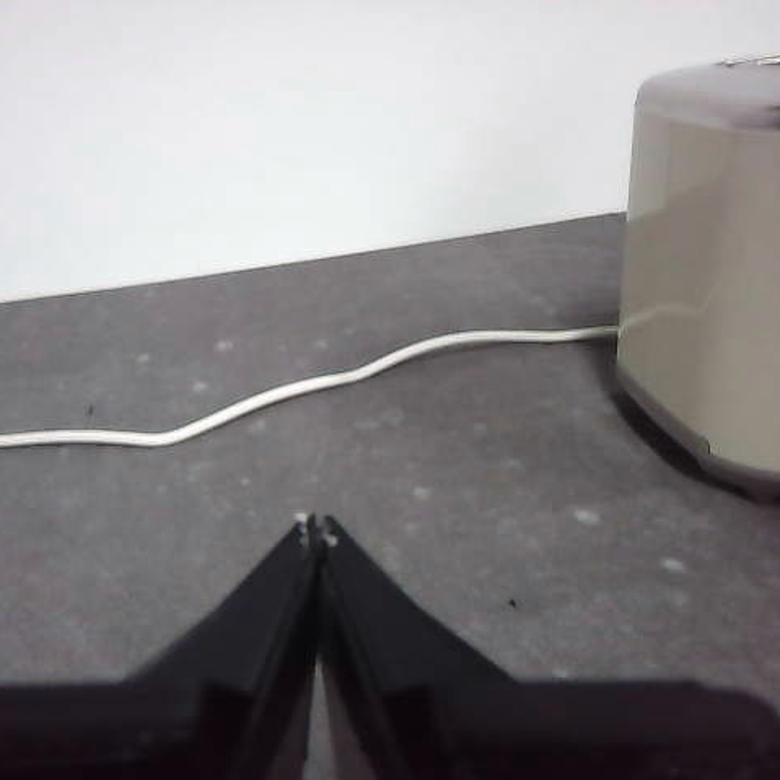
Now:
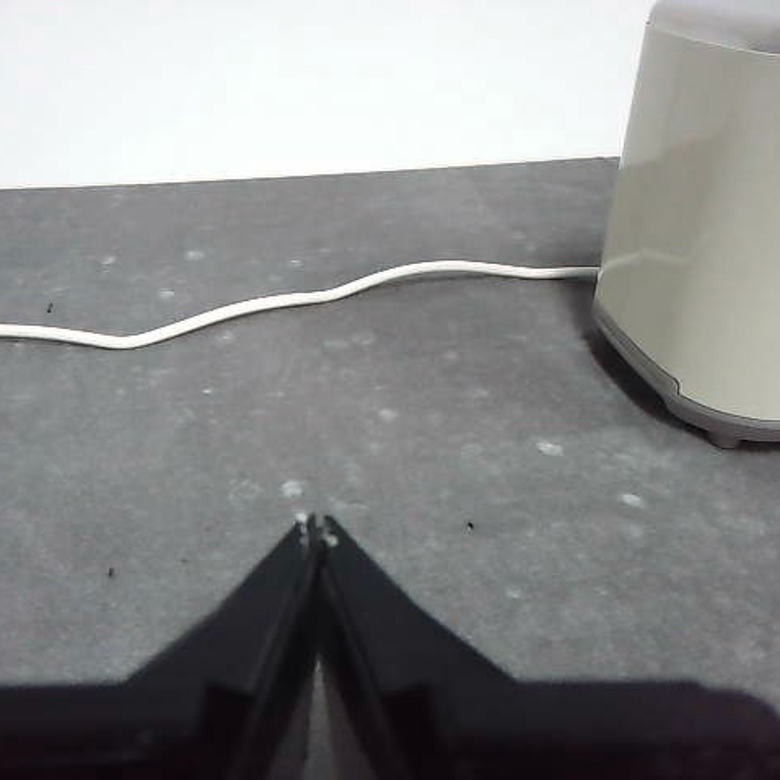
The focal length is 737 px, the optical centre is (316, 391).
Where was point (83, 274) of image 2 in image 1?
[120, 374]
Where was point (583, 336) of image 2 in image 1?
[610, 397]
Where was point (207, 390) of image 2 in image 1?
[244, 481]
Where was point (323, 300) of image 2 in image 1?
[351, 381]
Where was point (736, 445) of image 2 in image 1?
[775, 501]
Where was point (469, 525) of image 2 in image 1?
[511, 603]
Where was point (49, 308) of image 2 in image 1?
[90, 411]
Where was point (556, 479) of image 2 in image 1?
[595, 549]
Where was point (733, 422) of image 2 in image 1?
[768, 478]
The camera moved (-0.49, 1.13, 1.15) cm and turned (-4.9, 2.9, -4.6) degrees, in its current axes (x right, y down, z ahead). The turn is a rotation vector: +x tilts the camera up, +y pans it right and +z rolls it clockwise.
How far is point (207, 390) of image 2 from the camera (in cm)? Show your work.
In image 1: (244, 481)
Lens distortion: small
With the camera's turn undone = (244, 481) rotated by (4.9, -2.9, 4.6) degrees = (202, 410)
Parallax in y = 410 - 390 = 20 px
Pixels from centre = 410 - 391 = 19 px
Depth = (focal length × move down - pixels from centre × move ahead) / parallax = (737 × 1.13 - 19 × 1.15) / 20 = (832.81 - 21.85) / 20 = 810.96 / 20 = 40.5 cm
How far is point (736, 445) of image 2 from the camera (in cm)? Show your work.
In image 1: (775, 501)
Lens distortion: small
With the camera's turn undone = (775, 501) rotated by (4.9, -2.9, 4.6) degrees = (713, 468)
Parallax in x = 713 - 736 = -23 px
Pixels from centre = 713 - 316 = 397 px
Depth = (focal length × move right - pixels from centre × move ahead) / parallax = (737 × (-0.49) - 397 × 1.15) / (-23) = (-361.13 - 456.55) / (-23) = -817.68 / (-23) = 35.6 cm
